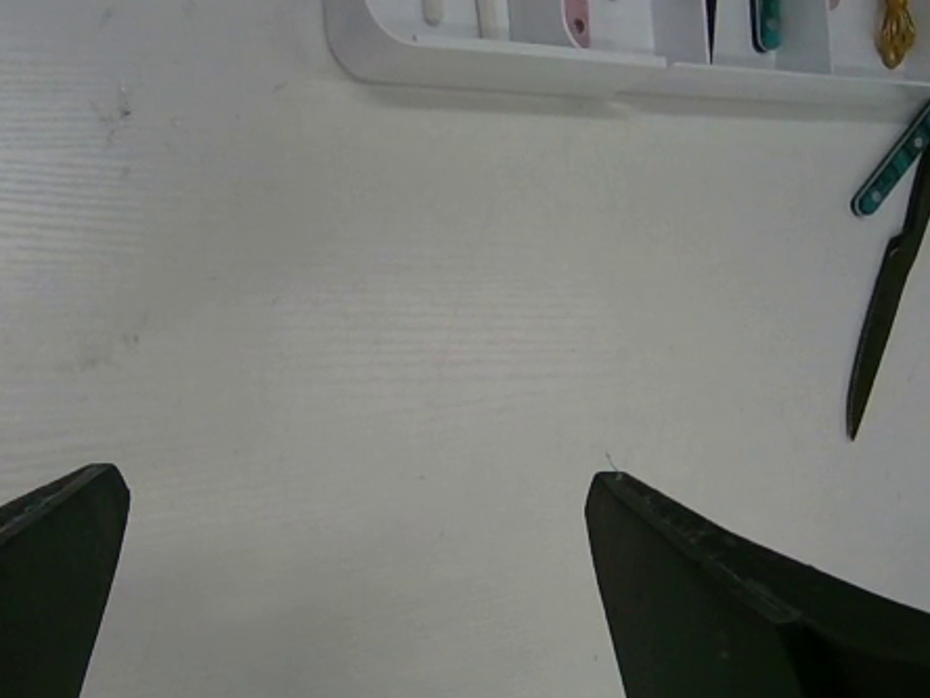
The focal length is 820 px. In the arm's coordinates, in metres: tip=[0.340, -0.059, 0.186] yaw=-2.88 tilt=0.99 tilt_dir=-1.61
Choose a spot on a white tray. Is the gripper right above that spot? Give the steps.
White tray: at (650, 32)
Going straight down, the gripper lands at: (183, 454)
Gap right in the picture ≈ 0.209 m
Gap up in the picture ≈ 0.197 m
Picture right, in the arm's axes = (cos(yaw), sin(yaw)) = (cos(-2.88), sin(-2.88)) = (-0.966, -0.259)
Picture up, in the arm's axes = (-sin(yaw), cos(yaw)) = (0.259, -0.966)
Move = gap right · picture right + gap up · picture up = 0.209 · (-0.966, -0.259) + 0.197 · (0.259, -0.966) = (-0.151, -0.244) m
Target = tip + move = (0.340, -0.059) + (-0.151, -0.244) = (0.189, -0.303) m
Distance to move = √((-0.151)² + (-0.244)²) = 0.287 m
Lined up (within 0.02 m)? 0.287 ≥ 0.02, so no
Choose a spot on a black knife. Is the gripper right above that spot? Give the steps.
Black knife: at (901, 254)
Going straight down, the gripper lands at: (183, 454)
Gap right in the picture ≈ 0.389 m
Gap up in the picture ≈ 0.109 m
Picture right, in the arm's axes = (cos(yaw), sin(yaw)) = (cos(-2.88), sin(-2.88)) = (-0.966, -0.259)
Picture up, in the arm's axes = (-sin(yaw), cos(yaw)) = (0.259, -0.966)
Move = gap right · picture right + gap up · picture up = 0.389 · (-0.966, -0.259) + 0.109 · (0.259, -0.966) = (-0.348, -0.206) m
Target = tip + move = (0.340, -0.059) + (-0.348, -0.206) = (-0.008, -0.265) m
Distance to move = √((-0.348)² + (-0.206)²) = 0.404 m
Lined up (within 0.02 m)? 0.404 ≥ 0.02, so no
